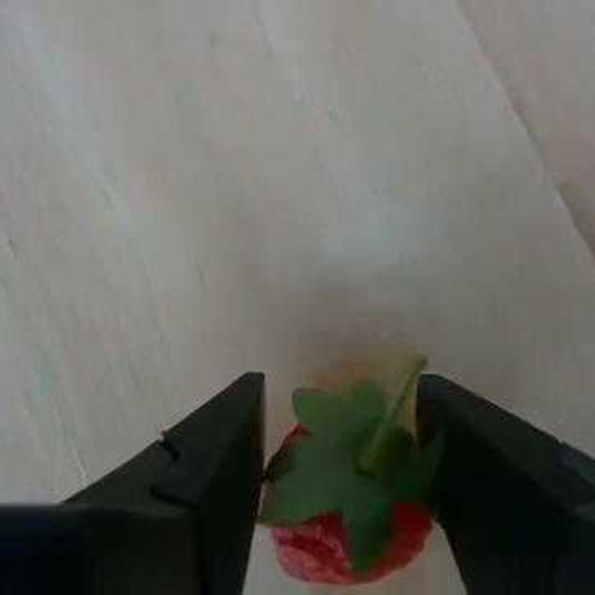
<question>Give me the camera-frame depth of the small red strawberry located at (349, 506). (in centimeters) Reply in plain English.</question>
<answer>The depth is 9.3 centimetres.</answer>
